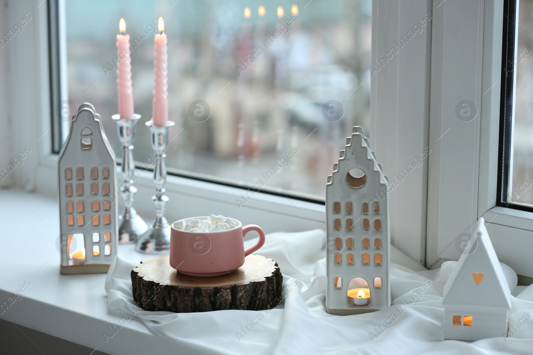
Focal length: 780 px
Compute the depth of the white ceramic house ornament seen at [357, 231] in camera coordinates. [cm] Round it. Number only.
104
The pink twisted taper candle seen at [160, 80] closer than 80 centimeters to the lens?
No
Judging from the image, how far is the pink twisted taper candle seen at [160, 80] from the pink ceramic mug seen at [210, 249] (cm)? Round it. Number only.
34
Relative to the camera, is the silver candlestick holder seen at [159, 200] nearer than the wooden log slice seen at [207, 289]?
No
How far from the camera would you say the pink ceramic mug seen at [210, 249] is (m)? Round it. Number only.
1.06
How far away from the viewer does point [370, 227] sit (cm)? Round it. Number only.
104
